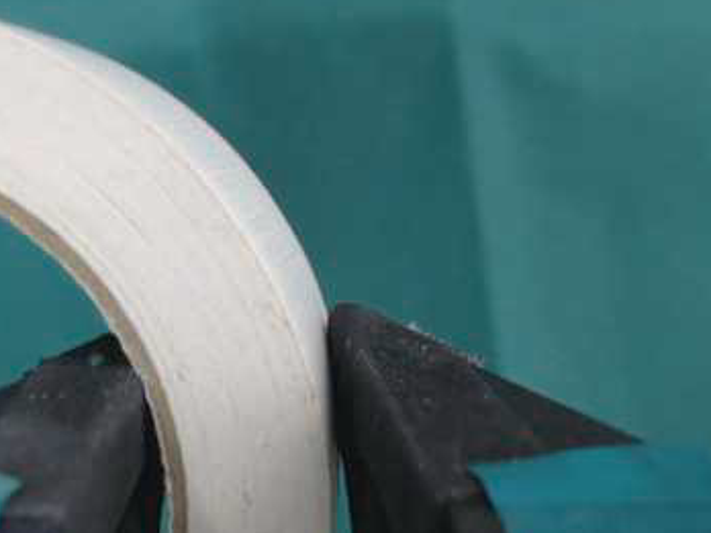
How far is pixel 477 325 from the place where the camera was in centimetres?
32.3

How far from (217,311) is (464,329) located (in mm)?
202

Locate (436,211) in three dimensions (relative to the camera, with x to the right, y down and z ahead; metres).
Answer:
(0.020, -0.014, 0.328)

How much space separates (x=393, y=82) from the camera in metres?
0.331

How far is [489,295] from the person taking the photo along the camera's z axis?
32.5cm

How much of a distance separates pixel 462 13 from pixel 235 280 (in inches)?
8.75

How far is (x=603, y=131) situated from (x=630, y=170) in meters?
0.012

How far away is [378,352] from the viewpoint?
0.125m

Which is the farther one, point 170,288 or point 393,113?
point 393,113

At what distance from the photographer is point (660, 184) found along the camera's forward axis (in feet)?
1.085

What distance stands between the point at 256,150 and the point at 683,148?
0.105 meters

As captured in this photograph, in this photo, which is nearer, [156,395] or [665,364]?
[156,395]

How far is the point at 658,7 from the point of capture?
337mm

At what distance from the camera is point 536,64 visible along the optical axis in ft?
1.094

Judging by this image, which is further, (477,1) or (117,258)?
(477,1)

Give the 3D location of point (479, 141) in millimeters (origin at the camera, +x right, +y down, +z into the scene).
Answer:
(31, -31, 331)

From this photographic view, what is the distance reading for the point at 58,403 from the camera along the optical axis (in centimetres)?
10.9

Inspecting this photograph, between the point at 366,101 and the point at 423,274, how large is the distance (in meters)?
0.046

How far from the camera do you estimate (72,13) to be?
1.073 feet

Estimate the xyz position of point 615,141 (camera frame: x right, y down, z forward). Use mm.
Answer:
(64, -31, 332)

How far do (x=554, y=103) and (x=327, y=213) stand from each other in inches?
2.48
